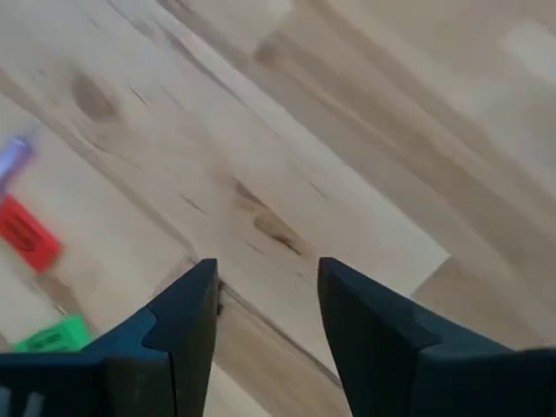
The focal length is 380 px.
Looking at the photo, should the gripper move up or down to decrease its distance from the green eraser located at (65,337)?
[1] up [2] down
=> [2]
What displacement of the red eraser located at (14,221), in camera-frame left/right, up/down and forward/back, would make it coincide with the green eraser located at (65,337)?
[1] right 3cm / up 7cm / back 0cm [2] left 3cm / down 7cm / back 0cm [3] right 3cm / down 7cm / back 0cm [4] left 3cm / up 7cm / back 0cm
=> [3]
